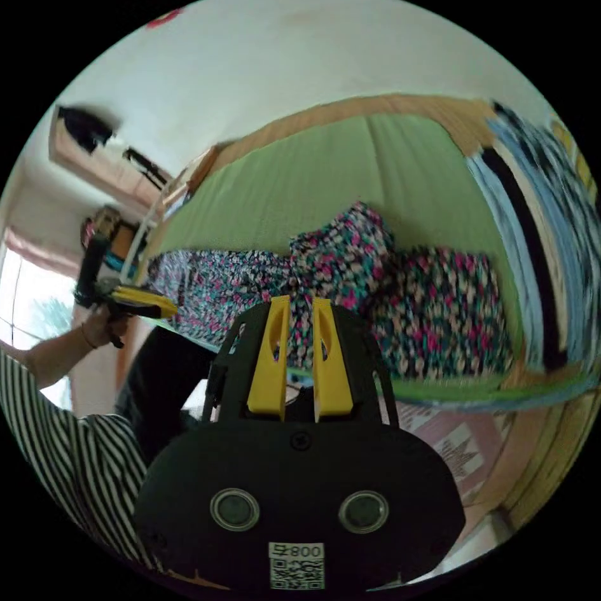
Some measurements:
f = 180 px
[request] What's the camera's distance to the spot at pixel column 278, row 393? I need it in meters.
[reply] About 0.062 metres.
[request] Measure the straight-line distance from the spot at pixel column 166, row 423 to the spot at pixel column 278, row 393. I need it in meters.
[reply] About 0.399 metres.
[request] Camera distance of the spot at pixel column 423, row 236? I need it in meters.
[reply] About 0.185 metres.
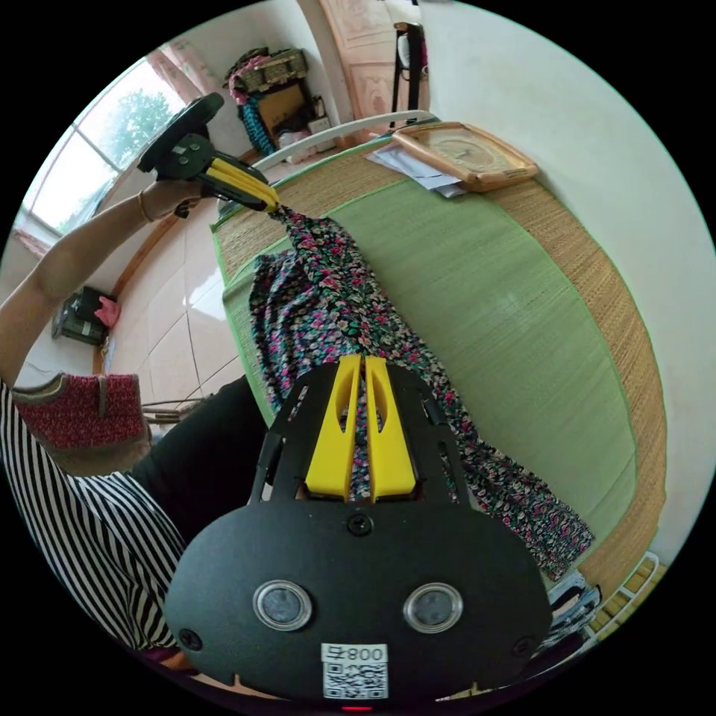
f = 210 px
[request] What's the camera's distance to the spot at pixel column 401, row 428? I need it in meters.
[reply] About 0.077 metres.
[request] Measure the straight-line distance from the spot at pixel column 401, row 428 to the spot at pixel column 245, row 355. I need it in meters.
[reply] About 0.275 metres.
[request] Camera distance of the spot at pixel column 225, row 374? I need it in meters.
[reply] About 0.941 metres.
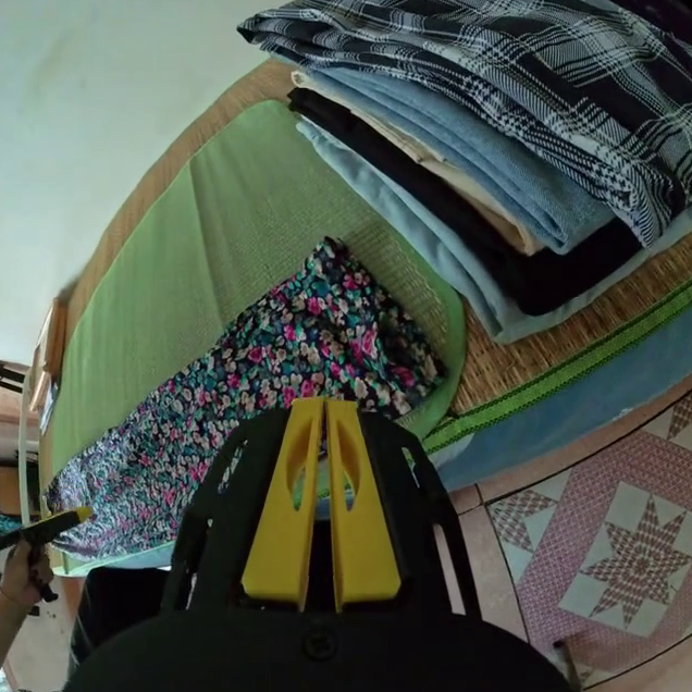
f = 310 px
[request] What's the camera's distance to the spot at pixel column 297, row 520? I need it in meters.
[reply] About 0.064 metres.
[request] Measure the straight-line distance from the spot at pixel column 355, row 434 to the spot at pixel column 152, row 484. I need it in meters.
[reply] About 0.304 metres.
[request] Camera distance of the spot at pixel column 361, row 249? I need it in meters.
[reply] About 0.243 metres.
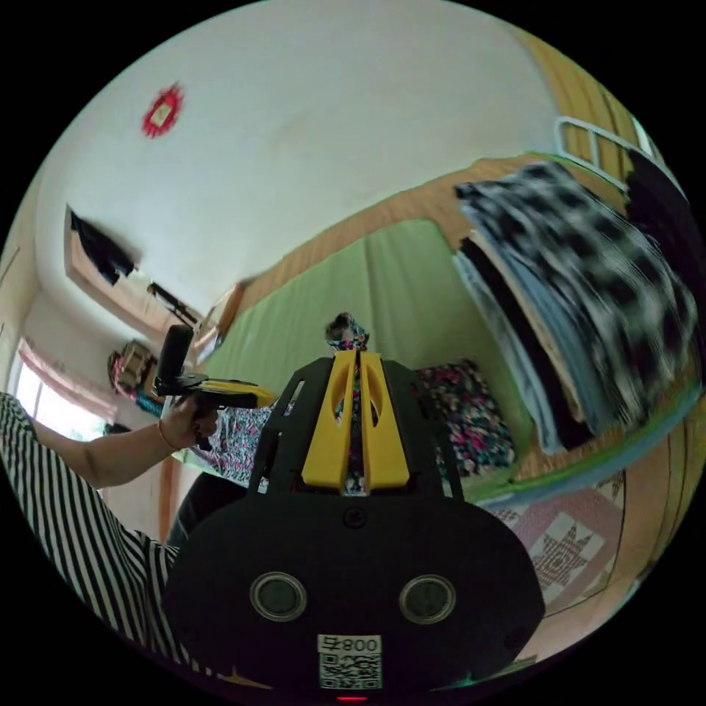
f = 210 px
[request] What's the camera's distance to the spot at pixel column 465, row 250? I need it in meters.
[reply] About 0.260 metres.
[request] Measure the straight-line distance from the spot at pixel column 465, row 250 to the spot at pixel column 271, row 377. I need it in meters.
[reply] About 0.455 metres.
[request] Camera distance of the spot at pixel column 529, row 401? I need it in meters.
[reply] About 0.182 metres.
